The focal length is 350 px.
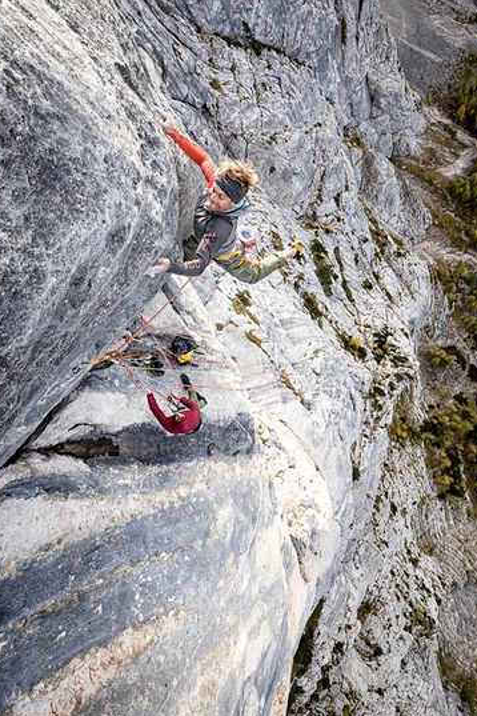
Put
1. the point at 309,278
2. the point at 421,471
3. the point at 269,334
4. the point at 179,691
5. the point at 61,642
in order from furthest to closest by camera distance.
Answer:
the point at 421,471
the point at 309,278
the point at 269,334
the point at 179,691
the point at 61,642

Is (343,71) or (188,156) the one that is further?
(343,71)

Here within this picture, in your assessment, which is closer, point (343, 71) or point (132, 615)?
point (132, 615)

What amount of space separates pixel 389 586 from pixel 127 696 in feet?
92.9

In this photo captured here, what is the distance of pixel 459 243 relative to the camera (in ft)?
154

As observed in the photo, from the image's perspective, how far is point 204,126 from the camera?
21.8 m

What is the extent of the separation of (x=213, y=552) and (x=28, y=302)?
20.2ft

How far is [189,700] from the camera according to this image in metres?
6.10

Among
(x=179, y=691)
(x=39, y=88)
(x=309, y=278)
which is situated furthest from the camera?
(x=309, y=278)

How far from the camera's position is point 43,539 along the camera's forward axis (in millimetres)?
5128

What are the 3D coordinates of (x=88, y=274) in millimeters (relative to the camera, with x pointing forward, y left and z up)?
(4415, 1917, 1070)

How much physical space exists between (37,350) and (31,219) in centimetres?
154

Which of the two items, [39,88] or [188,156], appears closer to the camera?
[39,88]

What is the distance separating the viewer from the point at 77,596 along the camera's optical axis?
5203 millimetres

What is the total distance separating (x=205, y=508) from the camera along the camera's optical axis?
24.3 feet

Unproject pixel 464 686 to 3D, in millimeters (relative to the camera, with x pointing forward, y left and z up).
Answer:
(29914, -19065, -27745)

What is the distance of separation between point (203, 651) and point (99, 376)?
5613mm

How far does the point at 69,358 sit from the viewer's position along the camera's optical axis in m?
5.32

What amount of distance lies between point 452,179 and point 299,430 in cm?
5363

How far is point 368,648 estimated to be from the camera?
24521 mm

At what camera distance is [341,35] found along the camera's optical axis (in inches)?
1388

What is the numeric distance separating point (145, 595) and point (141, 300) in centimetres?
526

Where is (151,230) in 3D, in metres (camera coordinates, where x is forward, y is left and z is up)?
(5.44, 1.37, 1.99)
